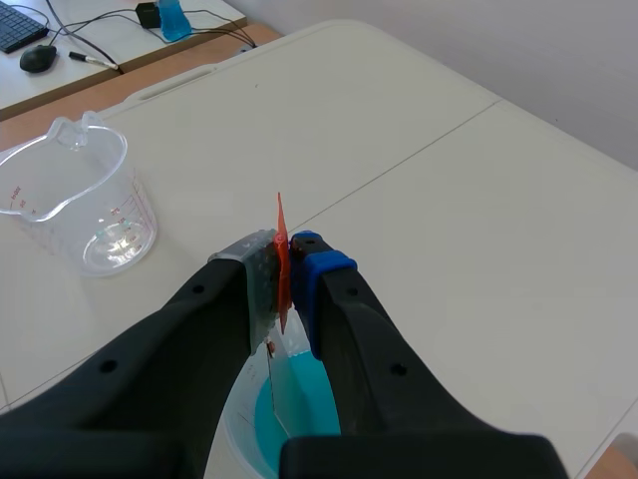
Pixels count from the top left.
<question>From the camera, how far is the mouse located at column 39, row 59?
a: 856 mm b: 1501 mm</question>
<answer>a: 856 mm</answer>
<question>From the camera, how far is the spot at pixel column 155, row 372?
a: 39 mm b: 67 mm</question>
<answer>b: 67 mm</answer>
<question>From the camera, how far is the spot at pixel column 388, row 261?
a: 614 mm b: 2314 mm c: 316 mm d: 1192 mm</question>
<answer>c: 316 mm</answer>
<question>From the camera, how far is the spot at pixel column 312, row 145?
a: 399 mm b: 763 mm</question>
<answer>a: 399 mm</answer>
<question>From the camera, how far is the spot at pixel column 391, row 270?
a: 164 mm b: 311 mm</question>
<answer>b: 311 mm</answer>
